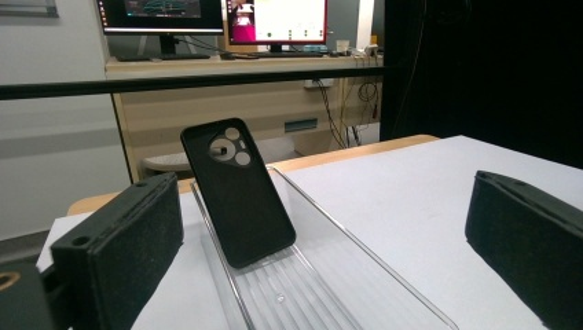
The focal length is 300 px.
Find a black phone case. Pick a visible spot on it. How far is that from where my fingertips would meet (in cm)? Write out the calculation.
Where the fingertips would meet: at (317, 184), depth ≈ 11.4 cm
Black phone case: at (252, 223), depth ≈ 31.8 cm
Forward = object depth − fingertip depth = 31.8 − 11.4 = 20.4 cm
Right of the fingertips ≈ -5.2 cm
Down from the fingertips ≈ 5.5 cm
Distance = √(forward² + right² + down²) = √(20.4² + (-5.2)² + 5.5²) = 21.8 cm
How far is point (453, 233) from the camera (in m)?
0.36
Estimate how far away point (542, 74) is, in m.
1.09
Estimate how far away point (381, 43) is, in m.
1.98
